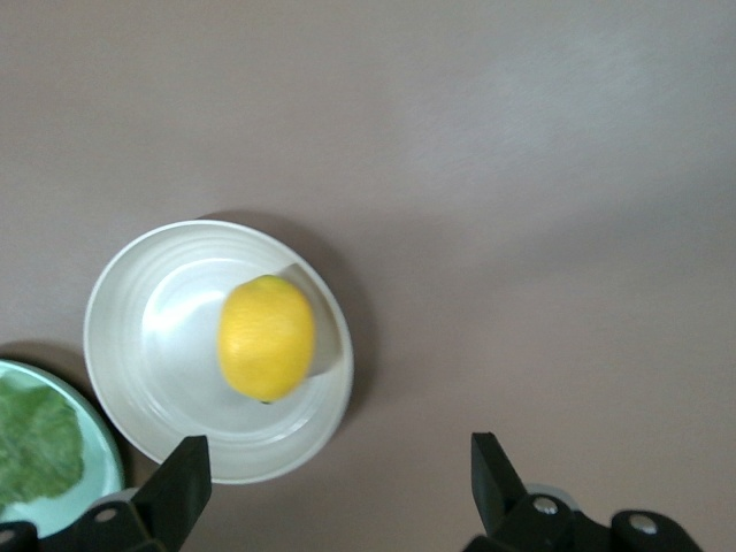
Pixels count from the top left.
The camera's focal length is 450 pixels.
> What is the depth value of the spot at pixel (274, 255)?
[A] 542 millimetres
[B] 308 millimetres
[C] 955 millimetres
B
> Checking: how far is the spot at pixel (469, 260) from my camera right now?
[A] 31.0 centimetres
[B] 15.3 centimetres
A
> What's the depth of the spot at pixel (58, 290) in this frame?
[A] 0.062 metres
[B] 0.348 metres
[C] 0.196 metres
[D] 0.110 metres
B
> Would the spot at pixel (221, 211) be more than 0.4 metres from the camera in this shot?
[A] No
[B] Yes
A
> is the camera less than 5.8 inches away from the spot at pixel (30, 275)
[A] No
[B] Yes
A
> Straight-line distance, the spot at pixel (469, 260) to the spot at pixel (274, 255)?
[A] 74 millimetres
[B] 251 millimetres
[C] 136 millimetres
C
